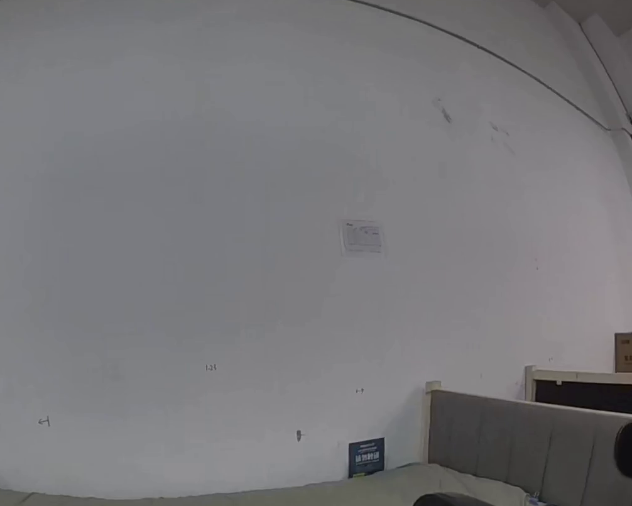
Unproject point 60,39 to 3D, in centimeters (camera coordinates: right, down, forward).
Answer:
(-117.0, -120.0, 133.5)

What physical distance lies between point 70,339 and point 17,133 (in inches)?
38.33

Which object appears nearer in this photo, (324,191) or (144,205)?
(144,205)

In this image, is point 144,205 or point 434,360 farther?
point 434,360

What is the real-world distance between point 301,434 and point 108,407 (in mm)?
749

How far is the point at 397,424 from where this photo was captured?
4.739ft

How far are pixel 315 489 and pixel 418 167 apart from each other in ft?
5.125

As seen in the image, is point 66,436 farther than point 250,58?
No

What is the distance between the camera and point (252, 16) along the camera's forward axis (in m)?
1.775

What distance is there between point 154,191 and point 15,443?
1140 millimetres

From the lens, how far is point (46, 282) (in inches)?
41.26

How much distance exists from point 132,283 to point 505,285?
190.7cm

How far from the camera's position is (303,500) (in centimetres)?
100.0

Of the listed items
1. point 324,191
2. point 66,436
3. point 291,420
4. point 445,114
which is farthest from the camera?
point 445,114

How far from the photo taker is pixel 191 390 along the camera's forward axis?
115.4 cm

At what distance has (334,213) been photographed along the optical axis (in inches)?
61.77

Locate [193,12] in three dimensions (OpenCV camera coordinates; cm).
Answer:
(-54.7, -136.0, 164.9)

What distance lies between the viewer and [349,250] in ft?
5.085

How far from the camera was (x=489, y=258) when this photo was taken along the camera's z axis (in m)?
1.905

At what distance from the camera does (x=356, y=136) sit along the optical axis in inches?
68.56

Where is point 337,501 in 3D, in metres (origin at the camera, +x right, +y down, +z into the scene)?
(0.123, 0.799, 1.001)

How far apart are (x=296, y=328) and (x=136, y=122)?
1.093 m

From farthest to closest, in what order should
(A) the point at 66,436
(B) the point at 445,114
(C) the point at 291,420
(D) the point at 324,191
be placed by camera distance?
(B) the point at 445,114 > (D) the point at 324,191 > (C) the point at 291,420 > (A) the point at 66,436
